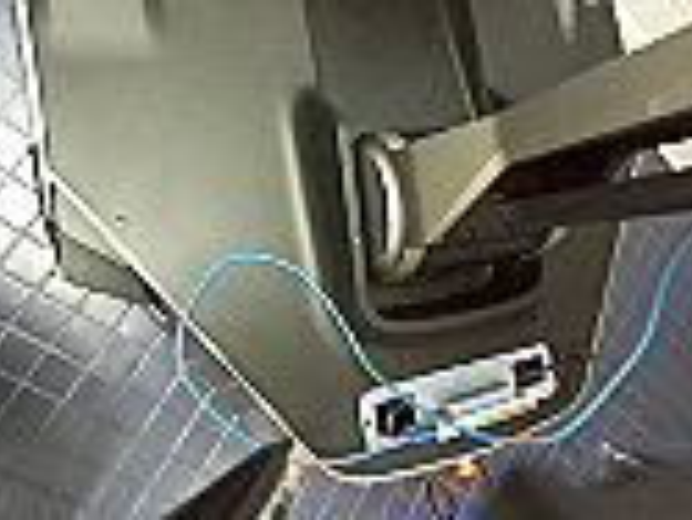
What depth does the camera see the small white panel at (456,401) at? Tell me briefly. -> Somewhere near 44.6 centimetres.
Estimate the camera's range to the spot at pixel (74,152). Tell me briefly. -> It's about 36.9 centimetres away.
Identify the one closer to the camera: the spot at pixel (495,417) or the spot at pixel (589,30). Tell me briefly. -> The spot at pixel (495,417), I think.
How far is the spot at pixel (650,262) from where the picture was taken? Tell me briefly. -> Estimated at 100.1 centimetres.
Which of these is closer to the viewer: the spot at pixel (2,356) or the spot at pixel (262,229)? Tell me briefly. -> The spot at pixel (262,229), it seems.
